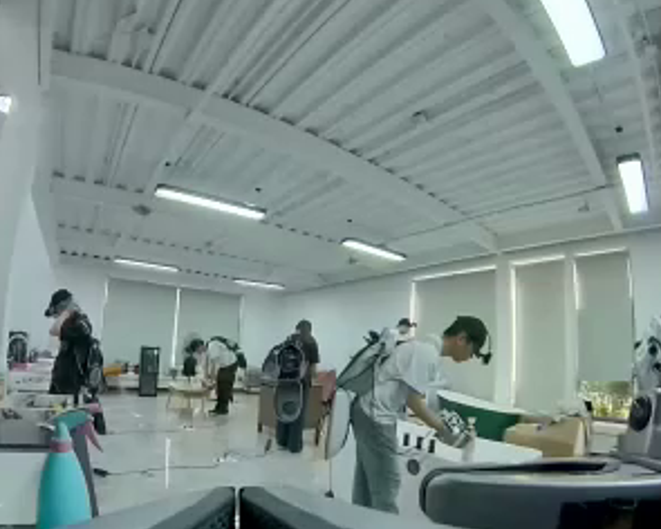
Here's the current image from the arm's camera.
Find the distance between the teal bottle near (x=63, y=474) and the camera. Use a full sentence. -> The teal bottle near (x=63, y=474) is at a depth of 0.296 m.
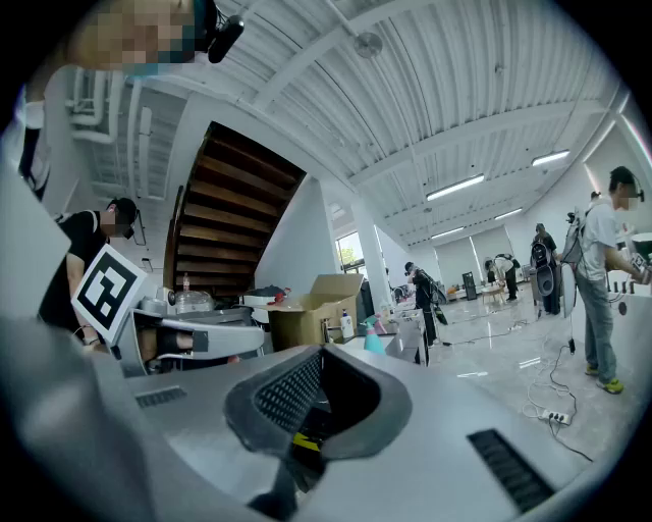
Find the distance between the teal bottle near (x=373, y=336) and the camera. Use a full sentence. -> The teal bottle near (x=373, y=336) is at a depth of 0.477 m.
